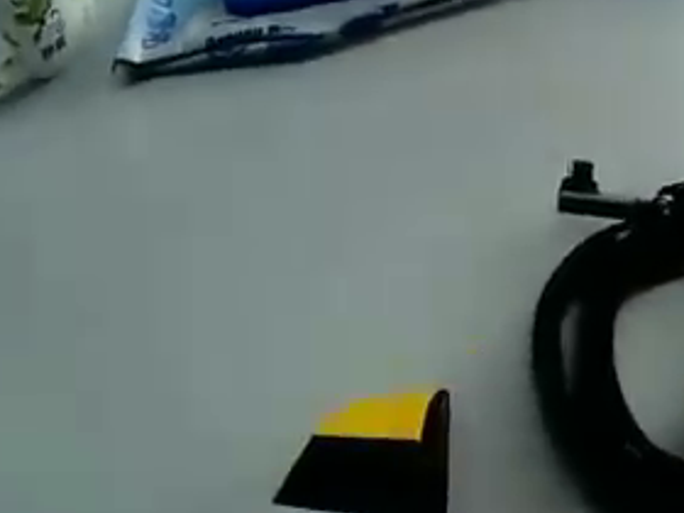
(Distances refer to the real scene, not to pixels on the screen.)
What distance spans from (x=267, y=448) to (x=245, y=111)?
0.12 meters

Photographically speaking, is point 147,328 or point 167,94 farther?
point 167,94

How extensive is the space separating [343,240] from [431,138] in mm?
49

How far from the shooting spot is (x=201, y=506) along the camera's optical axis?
0.441 ft

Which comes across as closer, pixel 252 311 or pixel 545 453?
pixel 545 453

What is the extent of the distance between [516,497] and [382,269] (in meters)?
0.07

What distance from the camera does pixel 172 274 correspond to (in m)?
0.17

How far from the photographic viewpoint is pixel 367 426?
94 mm

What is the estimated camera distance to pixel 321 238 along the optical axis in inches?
6.51

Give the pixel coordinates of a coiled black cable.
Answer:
(665, 355)

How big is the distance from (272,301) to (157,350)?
43 mm

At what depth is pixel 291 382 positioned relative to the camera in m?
0.15

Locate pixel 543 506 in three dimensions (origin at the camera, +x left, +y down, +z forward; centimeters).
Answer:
(-4.5, 6.6, 11.5)

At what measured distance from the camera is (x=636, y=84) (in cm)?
17.0

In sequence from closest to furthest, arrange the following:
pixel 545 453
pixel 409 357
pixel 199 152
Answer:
pixel 545 453, pixel 409 357, pixel 199 152

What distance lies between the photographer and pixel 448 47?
0.20 meters

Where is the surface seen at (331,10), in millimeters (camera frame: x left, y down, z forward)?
(11, -107, 215)

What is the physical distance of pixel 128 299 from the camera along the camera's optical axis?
170 millimetres
